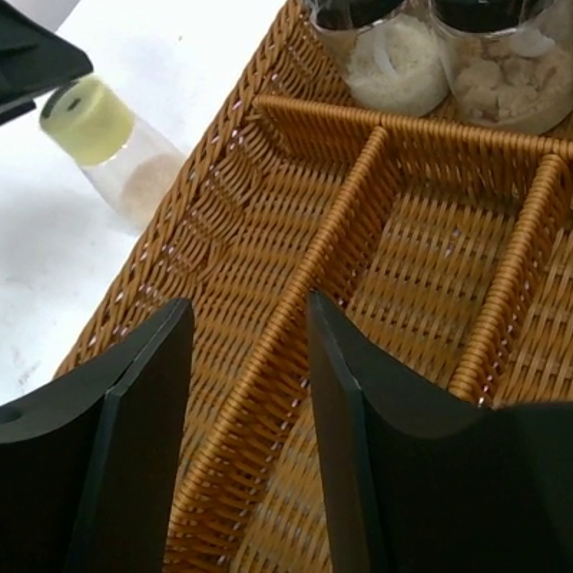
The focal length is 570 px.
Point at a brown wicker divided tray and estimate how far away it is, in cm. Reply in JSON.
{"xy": [530, 268], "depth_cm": 24.2}
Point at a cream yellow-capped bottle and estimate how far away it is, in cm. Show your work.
Position in the image: (129, 161)
Endpoints: (86, 173), (141, 119)
Span in pixels = sqrt((141 - 86)^2 + (173 - 119)^2) = 77 px
True span: about 5.2 cm
Distance from the camera = focal length * true span / span in pixels = 570 * 5.2 / 77 = 38.5 cm
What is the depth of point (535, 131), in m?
0.296
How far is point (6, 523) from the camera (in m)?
0.053
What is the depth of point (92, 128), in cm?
35.8
